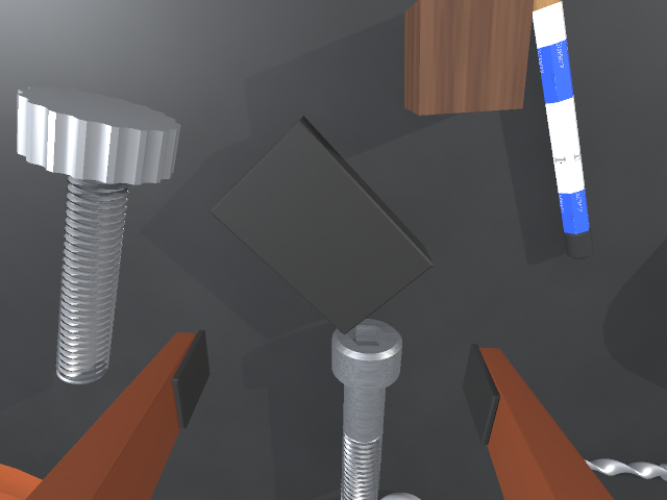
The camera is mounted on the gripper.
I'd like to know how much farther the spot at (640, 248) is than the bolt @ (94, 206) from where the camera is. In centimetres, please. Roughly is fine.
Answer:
4
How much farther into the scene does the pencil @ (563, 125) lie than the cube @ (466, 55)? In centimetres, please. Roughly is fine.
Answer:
3
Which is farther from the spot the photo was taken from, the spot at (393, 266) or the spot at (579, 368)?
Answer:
spot at (579, 368)
